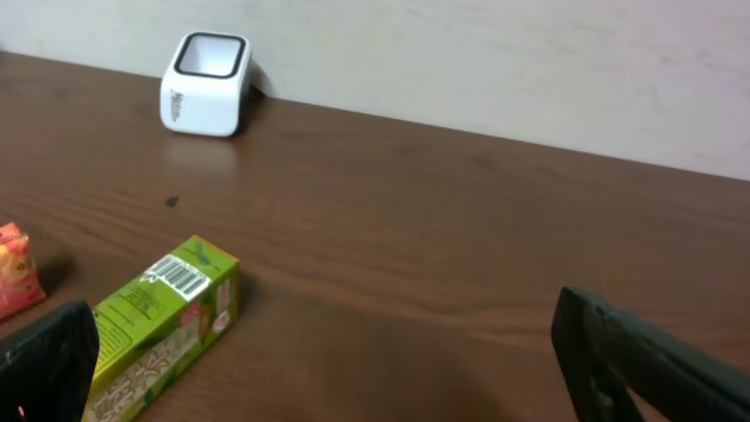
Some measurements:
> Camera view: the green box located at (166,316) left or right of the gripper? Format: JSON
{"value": "left"}
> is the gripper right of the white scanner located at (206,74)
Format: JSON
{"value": true}
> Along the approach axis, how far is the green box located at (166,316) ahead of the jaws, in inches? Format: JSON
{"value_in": 3.9}
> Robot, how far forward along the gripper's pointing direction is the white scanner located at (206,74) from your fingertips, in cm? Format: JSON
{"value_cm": 41.1}
